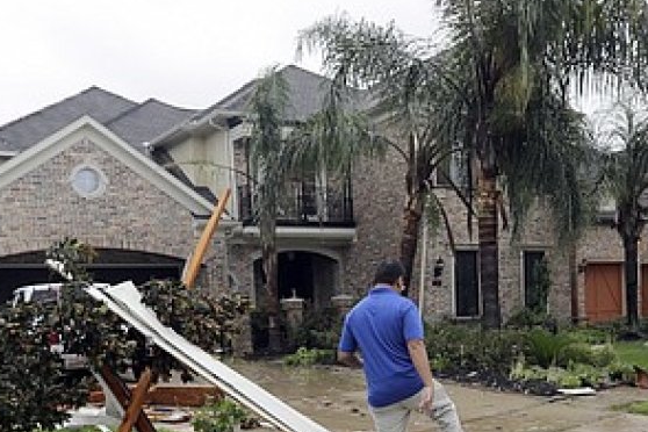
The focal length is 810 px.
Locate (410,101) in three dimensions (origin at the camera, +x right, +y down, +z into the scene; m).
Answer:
(1.58, -2.05, 14.84)

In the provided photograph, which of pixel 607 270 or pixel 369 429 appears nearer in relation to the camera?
pixel 369 429

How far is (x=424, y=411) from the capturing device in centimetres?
544

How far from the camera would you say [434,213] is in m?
17.0

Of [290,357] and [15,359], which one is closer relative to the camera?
[15,359]

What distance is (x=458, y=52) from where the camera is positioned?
46.9ft

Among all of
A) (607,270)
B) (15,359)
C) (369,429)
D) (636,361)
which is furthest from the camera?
(607,270)

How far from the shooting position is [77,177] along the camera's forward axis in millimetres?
17907

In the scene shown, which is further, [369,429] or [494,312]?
[494,312]

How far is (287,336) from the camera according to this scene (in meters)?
19.6

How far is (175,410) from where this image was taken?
1169cm

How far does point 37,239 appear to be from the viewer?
17462 millimetres

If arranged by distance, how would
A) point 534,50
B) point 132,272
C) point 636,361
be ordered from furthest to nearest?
point 132,272 > point 636,361 > point 534,50

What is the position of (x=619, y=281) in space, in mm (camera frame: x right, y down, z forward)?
(10273, 2244, 27184)

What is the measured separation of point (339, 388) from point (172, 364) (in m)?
6.34

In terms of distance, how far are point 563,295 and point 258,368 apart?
1222 centimetres

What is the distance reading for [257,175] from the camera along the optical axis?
19.5 meters

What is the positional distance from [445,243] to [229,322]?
15.1 metres

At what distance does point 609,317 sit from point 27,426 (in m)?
22.7

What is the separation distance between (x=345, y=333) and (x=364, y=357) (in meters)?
0.44

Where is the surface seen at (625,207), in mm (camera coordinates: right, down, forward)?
(8245, -282, 21509)

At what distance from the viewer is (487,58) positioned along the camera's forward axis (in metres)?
13.9

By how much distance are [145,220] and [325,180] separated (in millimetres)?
4840
